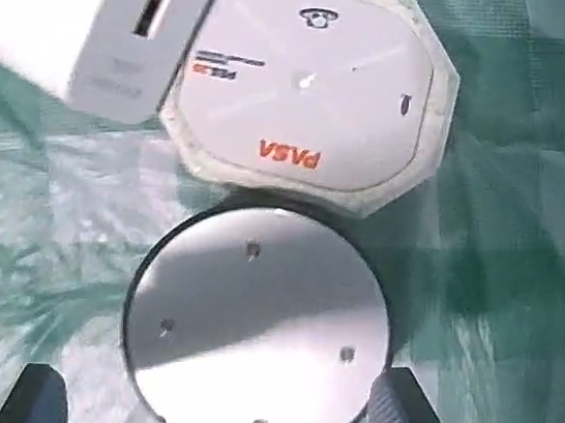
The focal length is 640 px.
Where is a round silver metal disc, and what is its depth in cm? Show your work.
Position in the image: (256, 328)
Opposite edges: (125, 347), (387, 321)
Size in the image = sqrt((387 - 125)^2 + (347 - 321)^2) = 263 px
Actual size: about 5.8 cm
Depth = focal length * actual size / size in the image = 640 * 5.8 / 263 = 14.1 cm
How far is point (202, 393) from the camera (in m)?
0.139
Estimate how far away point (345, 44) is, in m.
0.136
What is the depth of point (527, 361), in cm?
15.5
